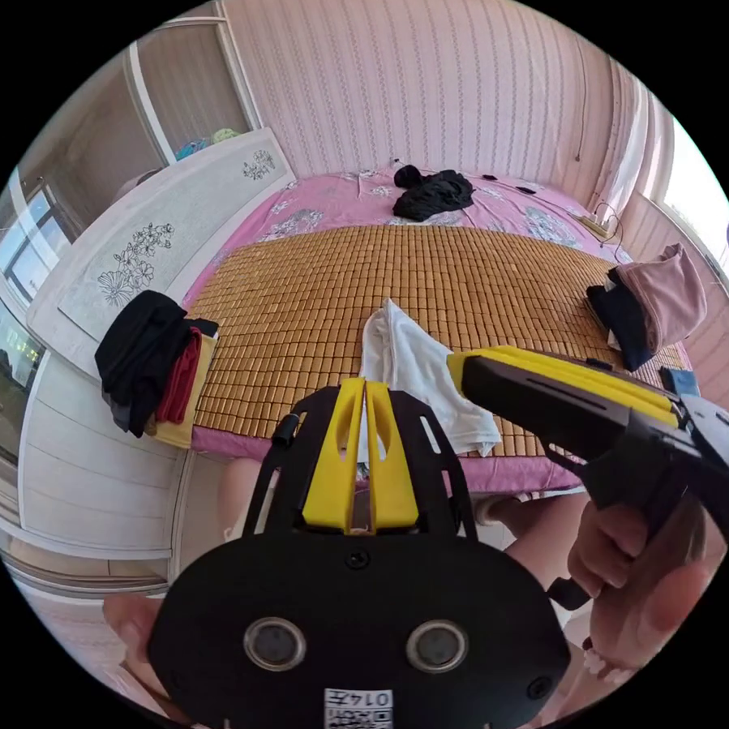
the point at 283,207 / the pink flowered sheet at 331,205 distance: 13.0 in.
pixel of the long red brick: Not in this picture.
the point at 363,311 camera range: 21.3 in.
can see the black garment: Yes.
woven bamboo mat (x, y): 315,306
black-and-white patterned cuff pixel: Not found.
